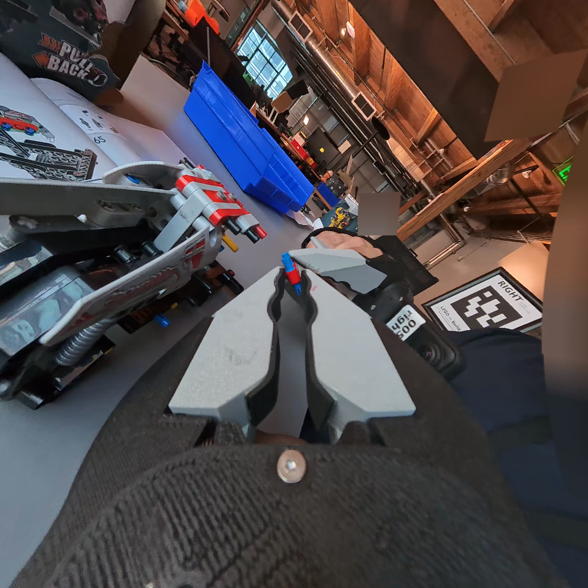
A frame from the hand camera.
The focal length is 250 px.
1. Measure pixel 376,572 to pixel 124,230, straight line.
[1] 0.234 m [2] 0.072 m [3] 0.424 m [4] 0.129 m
4
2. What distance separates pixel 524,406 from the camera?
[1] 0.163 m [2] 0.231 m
2
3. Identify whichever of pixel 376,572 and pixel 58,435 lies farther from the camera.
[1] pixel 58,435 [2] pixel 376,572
1
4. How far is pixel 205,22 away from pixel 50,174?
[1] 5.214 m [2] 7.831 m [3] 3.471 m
1
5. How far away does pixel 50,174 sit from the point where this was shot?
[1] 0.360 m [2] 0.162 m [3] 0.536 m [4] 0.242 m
2
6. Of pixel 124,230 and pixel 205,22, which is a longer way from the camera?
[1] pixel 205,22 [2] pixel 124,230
1
